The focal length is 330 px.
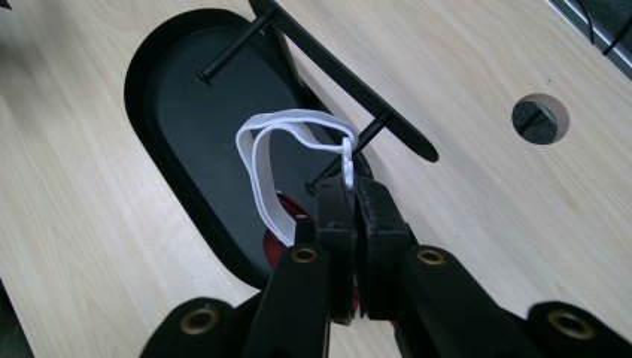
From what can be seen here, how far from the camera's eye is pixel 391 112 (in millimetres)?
116

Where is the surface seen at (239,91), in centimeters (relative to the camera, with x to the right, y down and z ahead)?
(-7.8, -8.9, 32.9)

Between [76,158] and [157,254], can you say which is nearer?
[157,254]

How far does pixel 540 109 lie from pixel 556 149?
0.045 m

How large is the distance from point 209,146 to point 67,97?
0.591 feet

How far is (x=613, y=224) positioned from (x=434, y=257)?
0.998 ft

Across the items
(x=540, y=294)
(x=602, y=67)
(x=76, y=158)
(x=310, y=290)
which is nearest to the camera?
(x=310, y=290)

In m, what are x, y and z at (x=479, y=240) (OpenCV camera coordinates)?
(0.143, 0.054, 0.282)

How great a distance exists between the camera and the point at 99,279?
31.5 cm

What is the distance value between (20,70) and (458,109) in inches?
18.90

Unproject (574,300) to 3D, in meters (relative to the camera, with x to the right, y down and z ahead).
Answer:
(0.214, 0.101, 0.266)

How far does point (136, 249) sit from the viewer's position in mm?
315

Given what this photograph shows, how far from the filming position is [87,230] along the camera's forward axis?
0.325 meters

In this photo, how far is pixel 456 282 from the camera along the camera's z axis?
61 mm

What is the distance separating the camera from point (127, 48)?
35.7 cm

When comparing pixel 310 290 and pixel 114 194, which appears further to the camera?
pixel 114 194

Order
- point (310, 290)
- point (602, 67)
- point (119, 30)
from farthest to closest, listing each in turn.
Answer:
point (119, 30), point (602, 67), point (310, 290)

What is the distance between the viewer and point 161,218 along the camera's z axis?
318 millimetres

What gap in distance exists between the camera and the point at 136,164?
0.331 m

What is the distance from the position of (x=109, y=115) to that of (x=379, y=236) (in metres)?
0.368

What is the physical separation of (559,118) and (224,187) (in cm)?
32.5

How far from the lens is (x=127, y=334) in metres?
0.302

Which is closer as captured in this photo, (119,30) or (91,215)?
(91,215)
